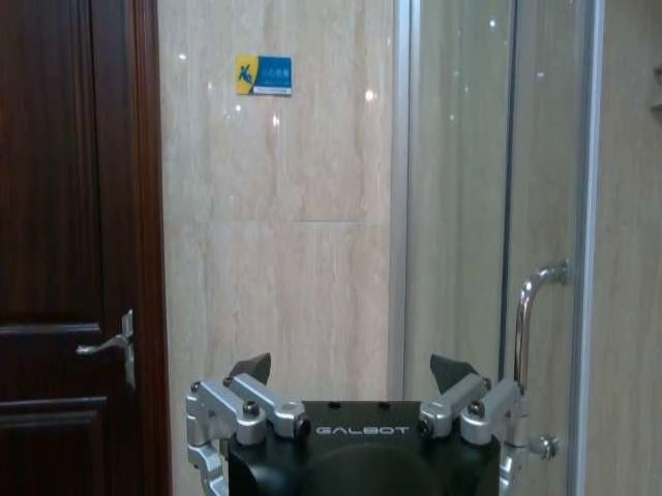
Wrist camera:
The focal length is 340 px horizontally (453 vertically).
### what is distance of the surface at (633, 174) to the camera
84.8 centimeters

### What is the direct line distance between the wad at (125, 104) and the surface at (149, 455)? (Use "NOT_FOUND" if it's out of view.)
NOT_FOUND

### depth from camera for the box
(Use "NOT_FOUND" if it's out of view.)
NOT_FOUND

